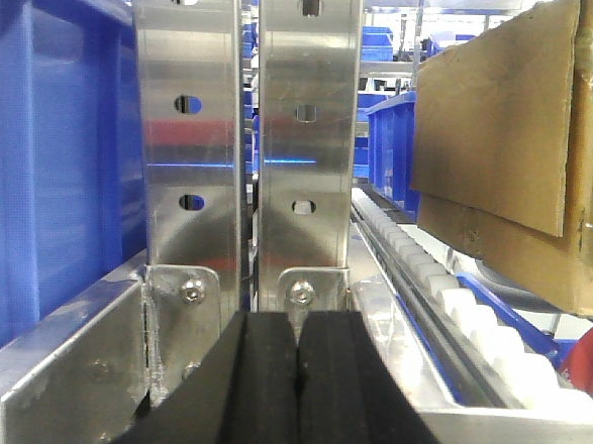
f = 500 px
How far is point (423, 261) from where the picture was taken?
It's roughly 0.423 m from the lens.
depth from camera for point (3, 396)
Roughly 0.147 m.
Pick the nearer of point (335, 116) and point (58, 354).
I'd say point (58, 354).
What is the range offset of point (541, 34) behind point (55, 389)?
Around 0.155 m deeper.
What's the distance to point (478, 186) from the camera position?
0.440 m, roughly.
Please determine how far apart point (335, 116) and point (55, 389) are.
It comes to 0.156 m.
